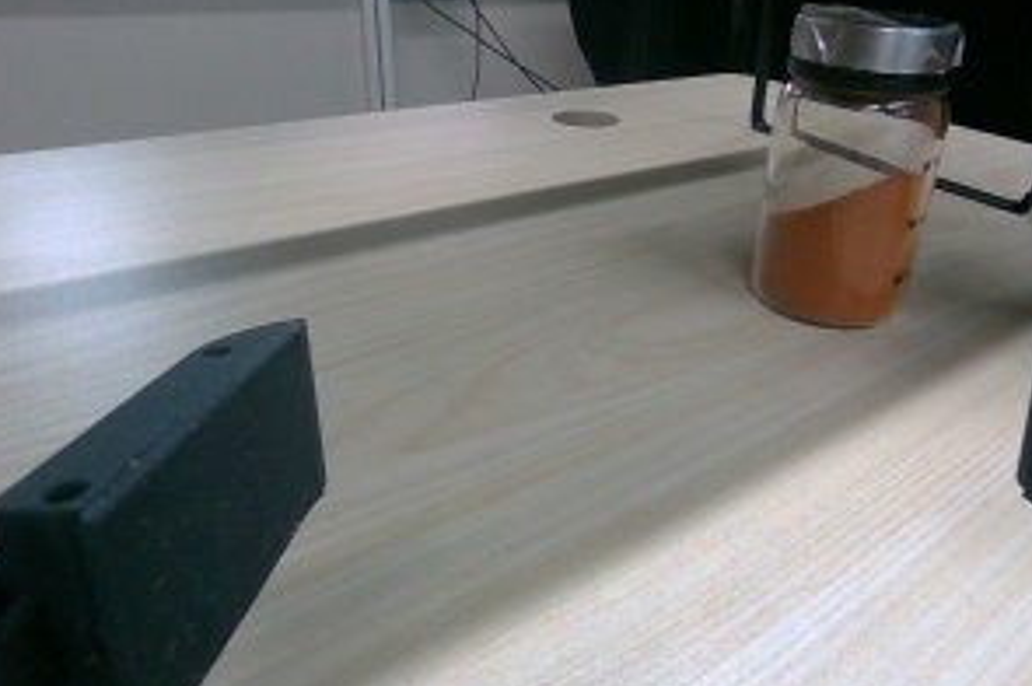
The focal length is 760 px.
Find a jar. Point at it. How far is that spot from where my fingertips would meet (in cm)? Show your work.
Where the fingertips would meet: at (671, 338), depth ≈ 11.4 cm
Jar: at (851, 166), depth ≈ 25.3 cm
Ahead = object depth - fingertip depth = 25.3 - 11.4 = 13.9 cm
Right of the fingertips ≈ 7.2 cm
Down from the fingertips ≈ -4.8 cm
Straight-line distance = √(ahead² + right² + down²) = √(13.9² + 7.2² + (-4.8)²) = 16.4 cm
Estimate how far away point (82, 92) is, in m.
1.41
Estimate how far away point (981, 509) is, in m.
0.20
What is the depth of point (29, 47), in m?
1.34
